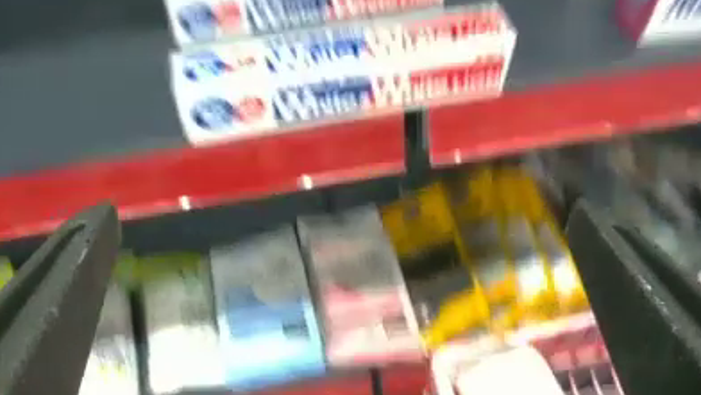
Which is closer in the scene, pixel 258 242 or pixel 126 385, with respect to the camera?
pixel 126 385

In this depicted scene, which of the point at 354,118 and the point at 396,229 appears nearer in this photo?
the point at 354,118

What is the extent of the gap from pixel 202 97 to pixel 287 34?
0.139 metres

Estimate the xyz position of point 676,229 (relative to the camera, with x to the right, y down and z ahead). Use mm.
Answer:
(453, 48, 859)

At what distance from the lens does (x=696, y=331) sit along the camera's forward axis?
0.297 ft

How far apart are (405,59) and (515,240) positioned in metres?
0.483

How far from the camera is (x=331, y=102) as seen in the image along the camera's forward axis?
37.1 cm

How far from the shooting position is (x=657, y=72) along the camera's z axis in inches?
17.04

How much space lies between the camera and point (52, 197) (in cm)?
36.9

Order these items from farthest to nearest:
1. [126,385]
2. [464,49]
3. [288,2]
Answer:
[126,385]
[288,2]
[464,49]

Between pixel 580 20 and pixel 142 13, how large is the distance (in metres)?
0.349

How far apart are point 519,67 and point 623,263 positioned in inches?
13.45

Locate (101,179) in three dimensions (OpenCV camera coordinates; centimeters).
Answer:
(-16.4, -1.2, 37.1)

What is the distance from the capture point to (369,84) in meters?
0.369

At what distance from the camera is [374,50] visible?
36.4cm

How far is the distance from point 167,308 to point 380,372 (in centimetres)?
28.7

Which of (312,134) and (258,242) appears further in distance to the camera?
(258,242)

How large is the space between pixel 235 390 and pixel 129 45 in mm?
431

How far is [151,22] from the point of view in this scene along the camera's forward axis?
1.561ft

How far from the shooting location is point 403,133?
399 mm

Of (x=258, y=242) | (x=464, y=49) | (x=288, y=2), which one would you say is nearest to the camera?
(x=464, y=49)

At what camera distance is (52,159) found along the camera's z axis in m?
0.370

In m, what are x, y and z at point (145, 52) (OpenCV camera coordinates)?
(-0.160, -0.112, 0.449)
